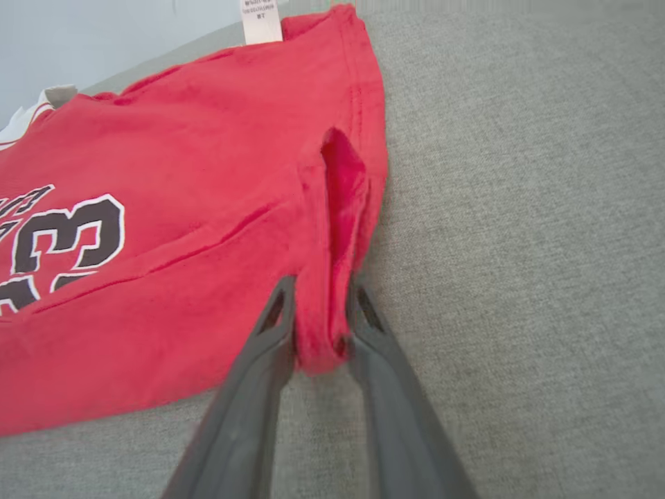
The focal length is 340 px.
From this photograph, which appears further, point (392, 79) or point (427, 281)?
point (392, 79)

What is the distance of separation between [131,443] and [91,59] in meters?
0.62

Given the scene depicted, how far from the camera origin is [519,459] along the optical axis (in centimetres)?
9.3

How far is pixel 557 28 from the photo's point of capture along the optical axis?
184mm

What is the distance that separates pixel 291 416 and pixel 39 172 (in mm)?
254

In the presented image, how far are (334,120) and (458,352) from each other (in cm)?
12.6

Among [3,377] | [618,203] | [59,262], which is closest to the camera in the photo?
[618,203]

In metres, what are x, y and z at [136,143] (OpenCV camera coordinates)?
(-0.123, -0.066, 0.216)

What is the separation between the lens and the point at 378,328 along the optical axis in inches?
3.28

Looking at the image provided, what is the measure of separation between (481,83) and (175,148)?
6.71 inches

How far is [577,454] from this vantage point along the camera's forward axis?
3.51 inches

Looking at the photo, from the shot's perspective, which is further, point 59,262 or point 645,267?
point 59,262

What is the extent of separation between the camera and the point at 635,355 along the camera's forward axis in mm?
96

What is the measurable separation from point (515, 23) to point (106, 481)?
0.981 feet

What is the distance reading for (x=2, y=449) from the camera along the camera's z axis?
0.14m

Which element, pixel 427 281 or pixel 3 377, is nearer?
pixel 427 281

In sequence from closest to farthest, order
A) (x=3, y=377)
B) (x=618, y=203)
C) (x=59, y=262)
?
(x=618, y=203) < (x=3, y=377) < (x=59, y=262)

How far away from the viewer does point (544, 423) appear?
0.10m

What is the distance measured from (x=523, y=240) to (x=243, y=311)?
109 millimetres

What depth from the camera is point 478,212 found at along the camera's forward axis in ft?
0.44

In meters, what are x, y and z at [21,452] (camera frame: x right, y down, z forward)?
(-0.139, 0.090, 0.138)

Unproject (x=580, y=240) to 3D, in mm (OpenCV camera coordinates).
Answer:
(88, -3, 118)

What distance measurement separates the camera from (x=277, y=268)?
13.2 centimetres
